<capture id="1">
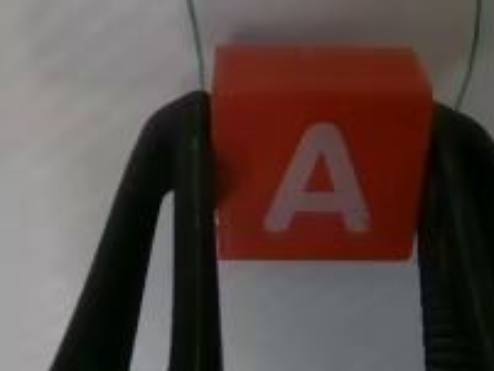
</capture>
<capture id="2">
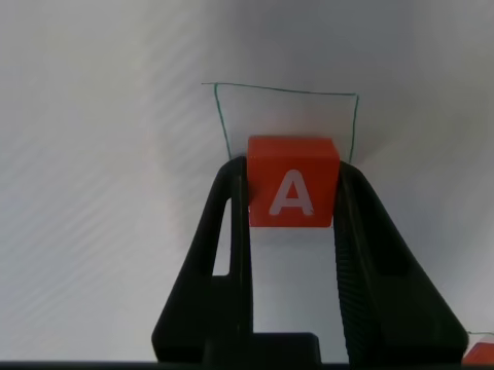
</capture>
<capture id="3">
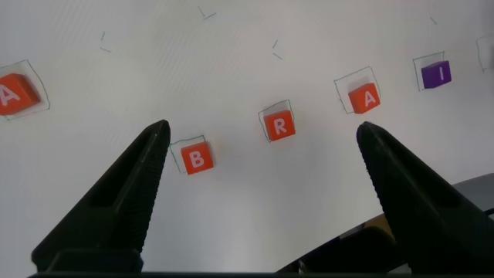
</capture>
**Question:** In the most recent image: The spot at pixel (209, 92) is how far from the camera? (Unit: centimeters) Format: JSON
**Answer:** {"estimate_cm": 28.1}

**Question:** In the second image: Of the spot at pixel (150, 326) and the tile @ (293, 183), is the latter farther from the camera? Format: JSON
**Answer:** {"estimate": false}

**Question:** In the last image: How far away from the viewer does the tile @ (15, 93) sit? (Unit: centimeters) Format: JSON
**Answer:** {"estimate_cm": 22.9}

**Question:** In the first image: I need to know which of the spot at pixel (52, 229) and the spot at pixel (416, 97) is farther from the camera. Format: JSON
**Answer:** {"estimate": "spot at pixel (52, 229)"}

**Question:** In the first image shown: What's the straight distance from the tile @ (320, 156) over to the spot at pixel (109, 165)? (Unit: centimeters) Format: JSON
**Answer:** {"estimate_cm": 4.8}

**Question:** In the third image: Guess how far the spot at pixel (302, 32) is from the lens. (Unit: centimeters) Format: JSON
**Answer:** {"estimate_cm": 29.5}

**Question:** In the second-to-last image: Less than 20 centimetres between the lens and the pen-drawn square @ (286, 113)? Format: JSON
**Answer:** {"estimate": true}

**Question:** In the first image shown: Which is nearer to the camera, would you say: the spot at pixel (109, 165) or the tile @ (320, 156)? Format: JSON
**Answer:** {"estimate": "tile @ (320, 156)"}

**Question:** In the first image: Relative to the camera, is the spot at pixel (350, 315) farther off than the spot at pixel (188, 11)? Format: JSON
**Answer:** {"estimate": true}

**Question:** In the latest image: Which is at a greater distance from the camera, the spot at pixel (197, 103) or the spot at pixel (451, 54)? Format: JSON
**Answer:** {"estimate": "spot at pixel (451, 54)"}

